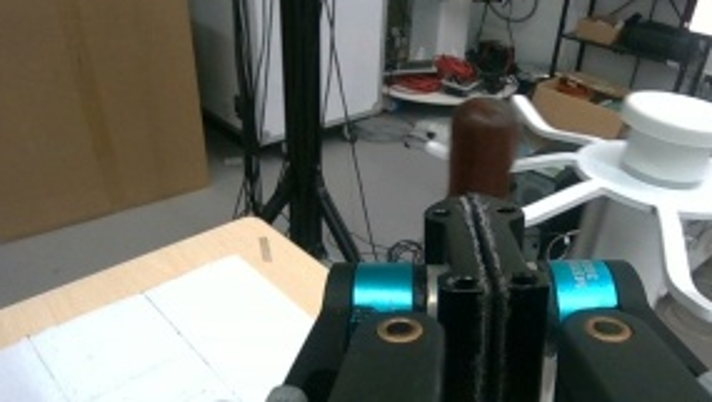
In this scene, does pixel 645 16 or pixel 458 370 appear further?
pixel 645 16

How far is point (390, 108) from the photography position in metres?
3.155

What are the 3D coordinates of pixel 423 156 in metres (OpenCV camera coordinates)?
(0.338, -0.220, 2.665)

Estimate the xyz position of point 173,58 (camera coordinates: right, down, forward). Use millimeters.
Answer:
(-637, -502, 2013)

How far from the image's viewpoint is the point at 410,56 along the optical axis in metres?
3.308

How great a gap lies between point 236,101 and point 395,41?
117.8 centimetres

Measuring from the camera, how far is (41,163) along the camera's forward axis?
188.8 centimetres

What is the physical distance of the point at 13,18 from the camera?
5.545 feet

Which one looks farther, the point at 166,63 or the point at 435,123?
the point at 435,123

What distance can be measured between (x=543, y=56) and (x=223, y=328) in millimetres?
3236

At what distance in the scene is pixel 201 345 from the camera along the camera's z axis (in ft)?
2.101

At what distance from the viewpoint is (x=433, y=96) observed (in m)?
3.006

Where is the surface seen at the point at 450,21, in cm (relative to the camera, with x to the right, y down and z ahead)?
(55.6, -103.9, 313.7)

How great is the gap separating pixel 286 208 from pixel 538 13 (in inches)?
94.84

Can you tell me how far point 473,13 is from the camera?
11.611ft

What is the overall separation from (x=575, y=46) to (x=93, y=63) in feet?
8.711

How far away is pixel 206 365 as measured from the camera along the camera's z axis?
0.615 m

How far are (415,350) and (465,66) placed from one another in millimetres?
3197

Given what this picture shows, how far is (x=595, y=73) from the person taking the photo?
321.8 cm

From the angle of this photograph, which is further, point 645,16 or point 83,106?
point 645,16

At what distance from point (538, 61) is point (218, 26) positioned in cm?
206.3

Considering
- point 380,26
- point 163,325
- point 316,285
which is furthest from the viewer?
point 380,26

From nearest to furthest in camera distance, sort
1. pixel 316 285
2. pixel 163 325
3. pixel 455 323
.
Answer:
pixel 455 323
pixel 163 325
pixel 316 285
